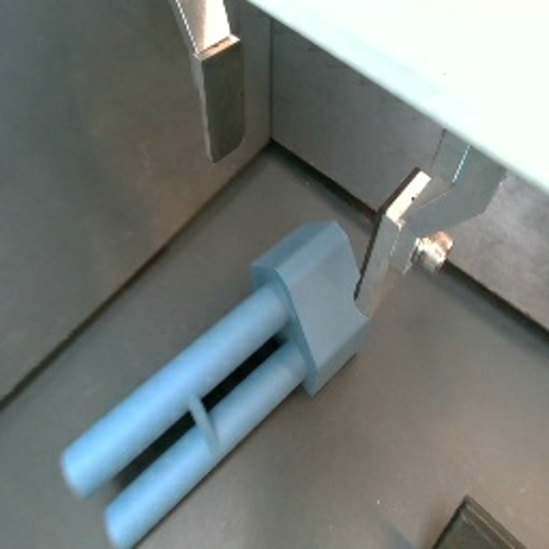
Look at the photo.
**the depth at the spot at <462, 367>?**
8.3 inches

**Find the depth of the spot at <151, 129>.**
9.1 inches

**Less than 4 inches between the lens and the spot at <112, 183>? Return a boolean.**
False

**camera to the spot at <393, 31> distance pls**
2.6 inches

